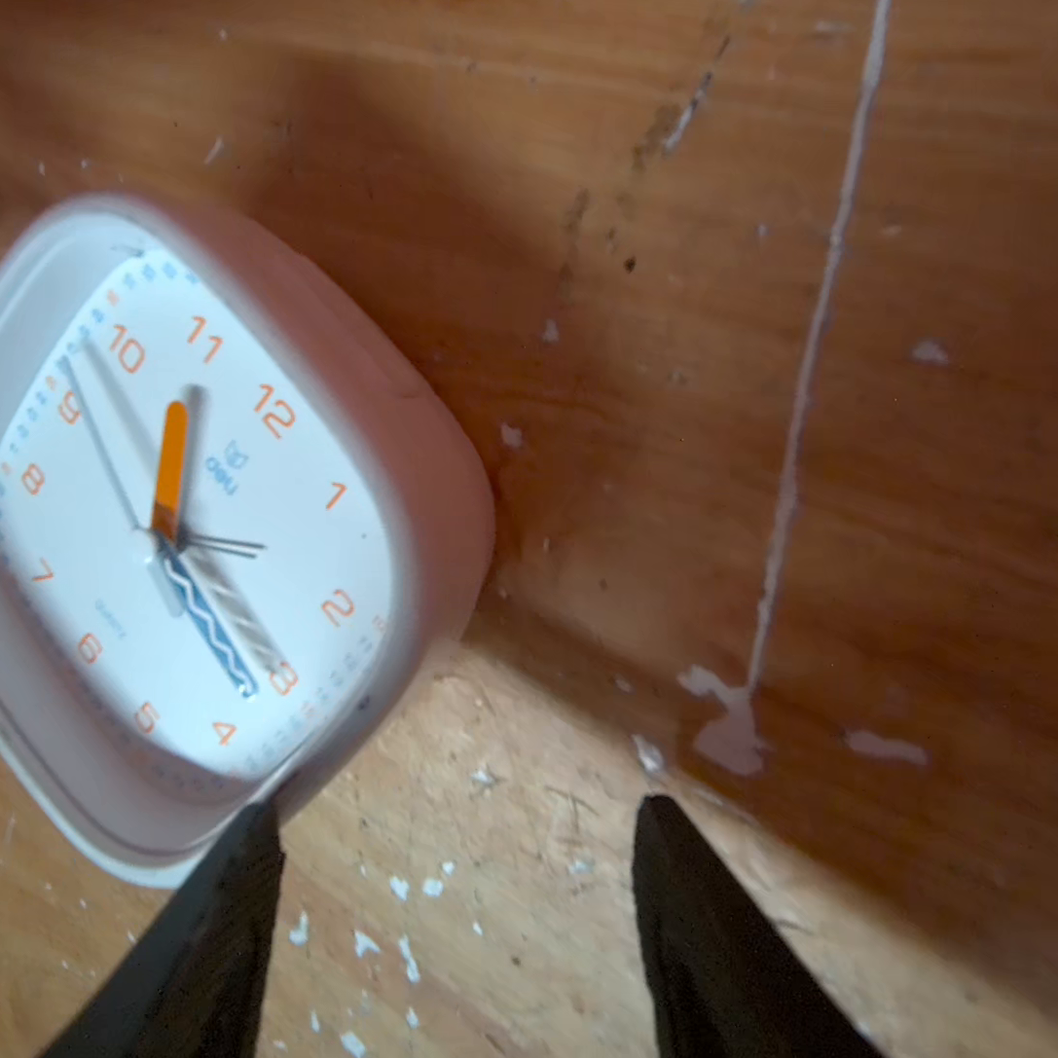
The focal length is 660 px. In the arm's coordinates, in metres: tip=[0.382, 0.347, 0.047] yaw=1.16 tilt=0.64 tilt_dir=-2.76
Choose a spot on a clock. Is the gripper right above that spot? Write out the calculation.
Clock: pixel (192, 503)
Going straight down, the gripper lands at: (539, 753)
Error right in the image ≈ -0.069 m
Error up in the image ≈ 0.042 m
Image right, in the arm's axes = (cos(yaw), sin(yaw)) = (cos(1.16), sin(1.16)) = (0.399, 0.917)
Image up, in the arm's axes = (-sin(yaw), cos(yaw)) = (-0.917, 0.399)
Move = error right × image right + error up × image up = -0.069 × (0.399, 0.917) + 0.042 × (-0.917, 0.399) = (-0.066, -0.047) m
New position = tip + move = (0.382, 0.347) + (-0.066, -0.047) = (0.316, 0.300) m
Distance to move = √((-0.066)² + (-0.047)²) = 0.081 m
Lined up (within 0.02 m)? 0.081 ≥ 0.02, so no
